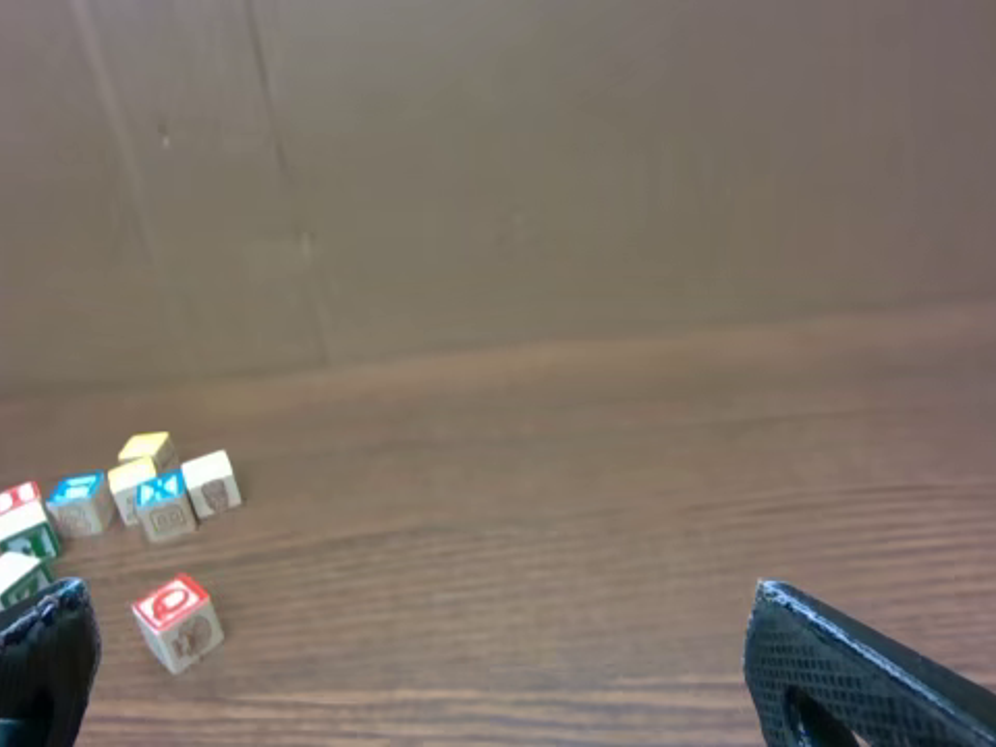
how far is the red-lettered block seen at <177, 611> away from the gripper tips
Approximately 0.280 meters
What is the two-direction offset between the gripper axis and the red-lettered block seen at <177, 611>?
Left: 0.120 meters / down: 0.176 meters
